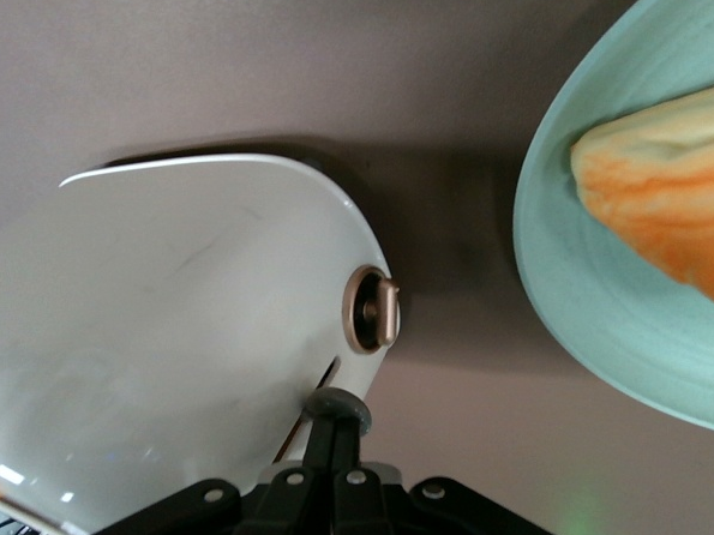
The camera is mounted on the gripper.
closest between the point at (113, 78) and the round knob	the round knob
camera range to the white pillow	not in this picture
camera-to-point at (591, 502) distance	12.5 in
